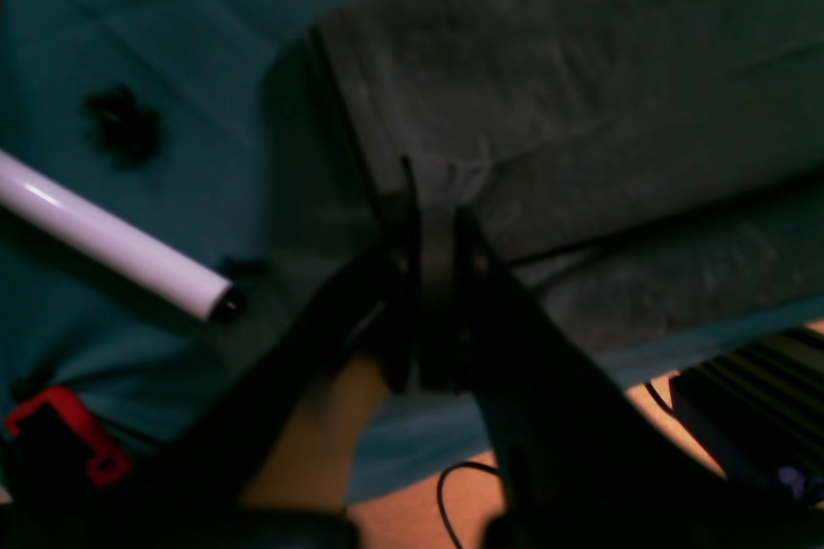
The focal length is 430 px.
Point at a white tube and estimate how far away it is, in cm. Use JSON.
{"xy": [18, 187], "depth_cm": 14.9}
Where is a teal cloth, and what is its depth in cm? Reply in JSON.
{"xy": [245, 193], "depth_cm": 16.3}
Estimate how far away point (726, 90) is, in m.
0.15
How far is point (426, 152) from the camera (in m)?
0.15
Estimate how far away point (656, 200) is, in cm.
15.7
